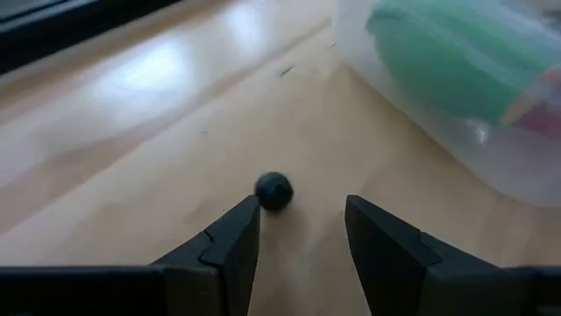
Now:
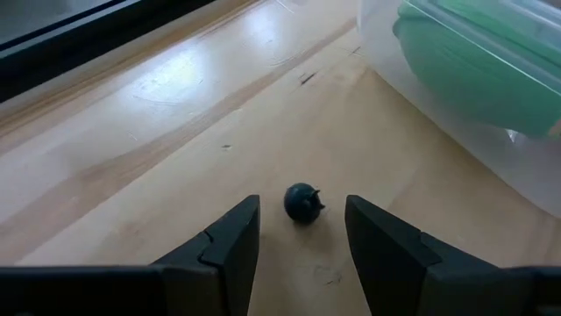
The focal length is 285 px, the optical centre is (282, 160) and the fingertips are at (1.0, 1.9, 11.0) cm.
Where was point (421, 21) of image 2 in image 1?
[393, 19]
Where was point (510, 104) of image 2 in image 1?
[471, 94]
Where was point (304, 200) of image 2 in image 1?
[277, 189]
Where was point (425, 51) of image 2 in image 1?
[397, 45]
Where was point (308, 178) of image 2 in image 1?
[281, 167]
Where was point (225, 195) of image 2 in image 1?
[203, 181]
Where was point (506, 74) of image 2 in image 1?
[467, 65]
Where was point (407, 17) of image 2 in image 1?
[380, 15]
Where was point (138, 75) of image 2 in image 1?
[118, 63]
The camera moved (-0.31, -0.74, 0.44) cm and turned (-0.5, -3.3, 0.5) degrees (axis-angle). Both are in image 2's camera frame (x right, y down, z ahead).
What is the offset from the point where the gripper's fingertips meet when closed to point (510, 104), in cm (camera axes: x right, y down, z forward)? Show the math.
In image 1: (471, 94)
Lens distortion: small
Without the rotation = (471, 94) rotated by (0.5, 3.3, -0.5) degrees = (495, 87)
Disparity in y = 87 - 104 = -17 px
Pixels from centre = 87 - 160 = -73 px
Depth = (focal length × move down - pixels from centre × move ahead) / disparity = (285 × (-0.74) - (-73) × 0.44) / (-17) = (-210.9 - (-32.12)) / (-17) = -178.78 / (-17) = 10.5 cm
Right of the camera = (x - centre x) × depth / focal length = (510 - 282) × 10.5 / 285 = 8.4 cm
Down from the camera = (y - centre y) × depth / focal length = (104 - 160) × 10.5 / 285 = -2.1 cm
Offset = (right, down, depth) - fingertips = (8.4, -2.1, 10.5) - (1.0, 1.9, 11.0) = (7.4, -4.0, -0.5) cm
Between the fingers? no
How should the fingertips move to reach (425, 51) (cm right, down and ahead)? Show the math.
In image 1: (397, 45)
Lens distortion: small
Without the rotation = (397, 45) rotated by (0.5, 3.3, -0.5) degrees = (416, 38)
Disparity in y = 38 - 51 = -13 px
Pixels from centre = 38 - 160 = -122 px
Depth = (focal length × move down - pixels from centre × move ahead) / disparity = (285 × (-0.74) - (-122) × 0.44) / (-13) = (-210.9 - (-53.68)) / (-13) = -157.22 / (-13) = 12.1 cm
Right of the camera = (x - centre x) × depth / focal length = (425 - 282) × 12.1 / 285 = 6.1 cm
Down from the camera = (y - centre y) × depth / focal length = (51 - 160) × 12.1 / 285 = -4.6 cm
Offset = (right, down, depth) - fingertips = (6.1, -4.6, 12.1) - (1.0, 1.9, 11.0) = (5.1, -6.5, 1.1) cm
Between the fingers? no
